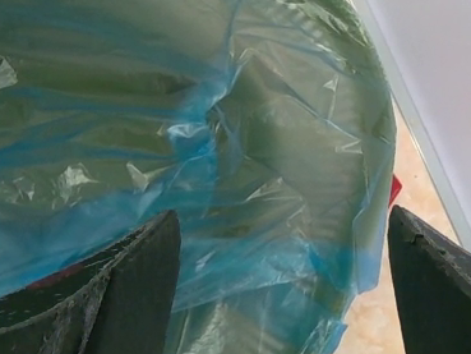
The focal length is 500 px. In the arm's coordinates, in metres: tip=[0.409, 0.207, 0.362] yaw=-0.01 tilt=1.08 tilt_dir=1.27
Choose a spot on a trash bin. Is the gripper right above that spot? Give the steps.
Trash bin: pixel (116, 55)
Where the gripper would land: (221, 219)
Gap right in the image ≈ -0.043 m
Gap up in the image ≈ 0.059 m
Image right, in the arm's axes = (cos(yaw), sin(yaw)) = (cos(-0.01), sin(-0.01)) = (1.000, -0.010)
Image up, in the arm's axes = (-sin(yaw), cos(yaw)) = (0.010, 1.000)
Move = gap right · image right + gap up · image up = -0.043 · (1.000, -0.010) + 0.059 · (0.010, 1.000) = (-0.042, 0.059) m
Goal = tip + move = (0.409, 0.207) + (-0.042, 0.059) = (0.367, 0.266) m
Distance to move = √((-0.042)² + 0.059²) = 0.072 m
Lined up (within 0.02 m)? 0.072 ≥ 0.02, so no
